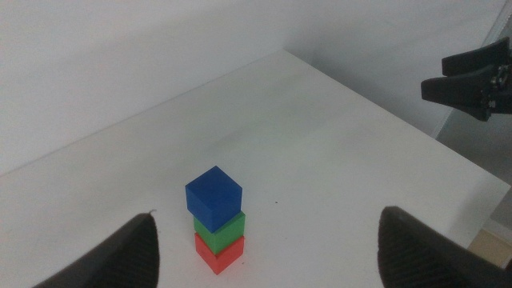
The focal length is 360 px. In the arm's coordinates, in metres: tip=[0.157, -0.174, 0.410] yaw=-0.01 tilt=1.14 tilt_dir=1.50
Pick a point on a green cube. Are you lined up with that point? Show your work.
Green cube: pixel (218, 239)
Spot straight below the gripper: below the image
Error right in the image ≈ -0.019 m
Error up in the image ≈ 0.172 m
Image right, in the arm's axes = (cos(yaw), sin(yaw)) = (cos(-0.01), sin(-0.01)) = (1.000, -0.010)
Image up, in the arm's axes = (-sin(yaw), cos(yaw)) = (0.010, 1.000)
Move = error right × image right + error up × image up = -0.019 × (1.000, -0.010) + 0.172 × (0.010, 1.000) = (-0.017, 0.172) m
Goal = tip + move = (0.157, -0.174) + (-0.017, 0.172) = (0.140, -0.002) m
Length of the move = √((-0.017)² + 0.172²) = 0.173 m
Lined up (within 0.02 m)? 0.173 ≥ 0.02, so no
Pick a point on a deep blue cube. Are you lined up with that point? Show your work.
Deep blue cube: pixel (214, 192)
Spot straight below the gripper: below the image
Error right in the image ≈ -0.027 m
Error up in the image ≈ 0.198 m
Image right, in the arm's axes = (cos(yaw), sin(yaw)) = (cos(-0.01), sin(-0.01)) = (1.000, -0.010)
Image up, in the arm's axes = (-sin(yaw), cos(yaw)) = (0.010, 1.000)
Move = error right × image right + error up × image up = -0.027 × (1.000, -0.010) + 0.198 × (0.010, 1.000) = (-0.025, 0.198) m
Goal = tip + move = (0.157, -0.174) + (-0.025, 0.198) = (0.132, 0.024) m
Length of the move = √((-0.025)² + 0.198²) = 0.200 m
Lined up (within 0.02 m)? 0.200 ≥ 0.02, so no
